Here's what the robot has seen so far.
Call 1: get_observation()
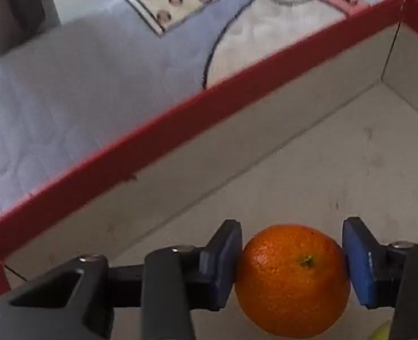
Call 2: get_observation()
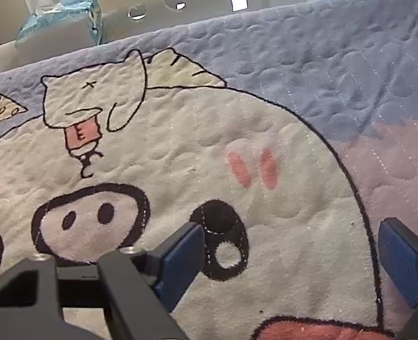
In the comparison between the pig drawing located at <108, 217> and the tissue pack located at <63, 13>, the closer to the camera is the pig drawing.
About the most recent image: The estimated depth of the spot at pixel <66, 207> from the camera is 23.1 centimeters.
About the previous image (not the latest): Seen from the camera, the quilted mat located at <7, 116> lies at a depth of 22.6 centimeters.
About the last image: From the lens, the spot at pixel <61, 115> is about 30.3 centimeters away.
